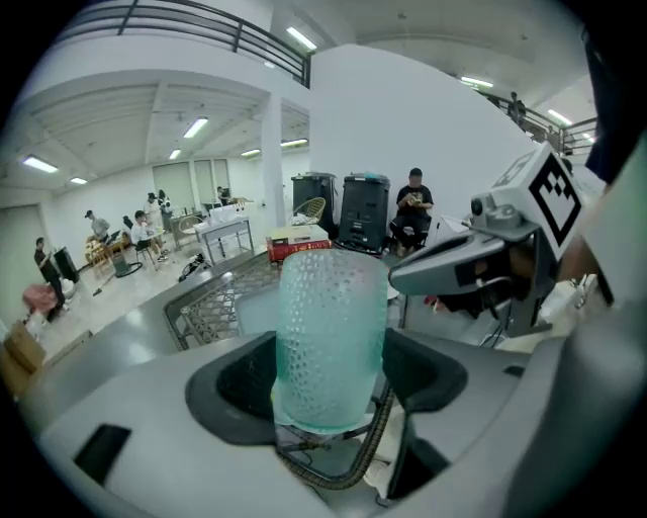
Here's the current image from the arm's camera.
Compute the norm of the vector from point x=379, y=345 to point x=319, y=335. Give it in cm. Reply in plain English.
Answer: The distance is about 3.5 cm.
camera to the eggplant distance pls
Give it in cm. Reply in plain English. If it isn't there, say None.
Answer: None
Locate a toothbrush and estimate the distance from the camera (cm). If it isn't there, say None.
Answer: None
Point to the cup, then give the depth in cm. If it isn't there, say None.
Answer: x=332, y=320, 6.5 cm
